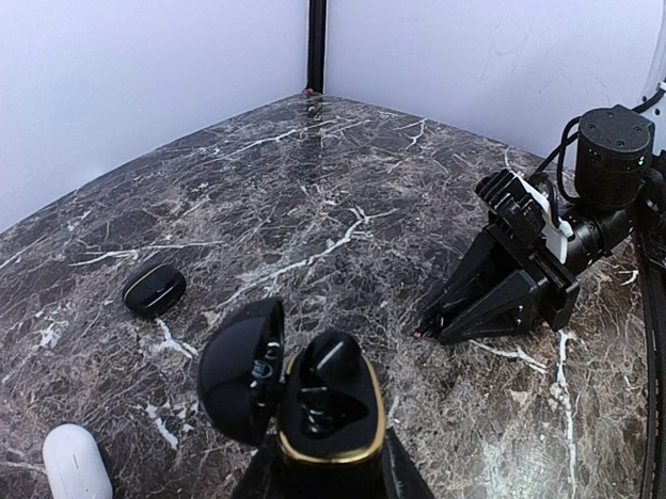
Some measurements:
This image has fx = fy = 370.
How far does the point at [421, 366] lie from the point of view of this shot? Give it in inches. About 9.9 in from the camera.
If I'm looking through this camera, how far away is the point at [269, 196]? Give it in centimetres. Looks like 42.1 cm.
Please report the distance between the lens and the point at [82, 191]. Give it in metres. 0.424 m or so.
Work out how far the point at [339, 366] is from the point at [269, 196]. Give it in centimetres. The distance is about 36.0 cm.
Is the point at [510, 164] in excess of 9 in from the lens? yes
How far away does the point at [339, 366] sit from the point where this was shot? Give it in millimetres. About 80 mm.
